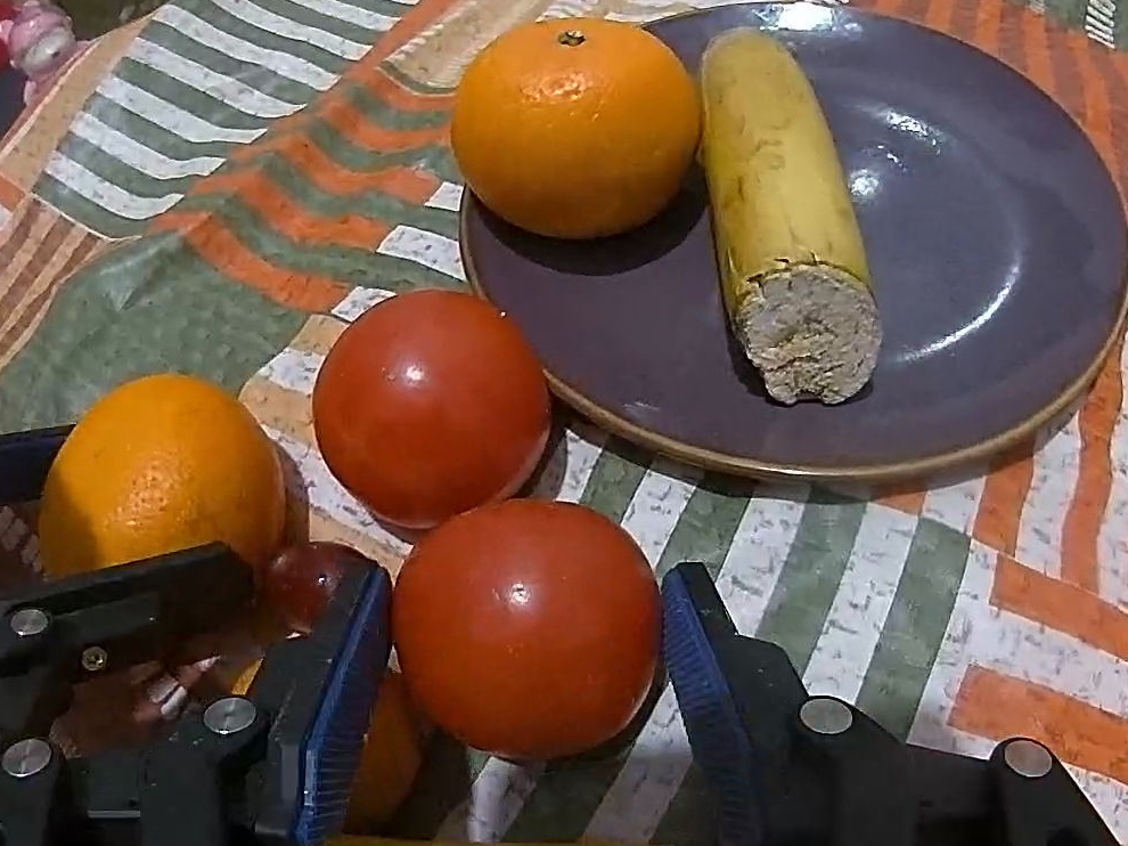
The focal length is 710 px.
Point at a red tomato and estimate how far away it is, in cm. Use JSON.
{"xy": [430, 399], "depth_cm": 12.7}
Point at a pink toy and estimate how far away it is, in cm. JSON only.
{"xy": [38, 39], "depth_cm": 65.1}
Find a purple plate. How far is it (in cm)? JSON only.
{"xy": [994, 224], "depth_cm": 15.8}
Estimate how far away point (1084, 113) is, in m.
0.177
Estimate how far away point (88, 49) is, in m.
0.303
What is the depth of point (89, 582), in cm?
10.3
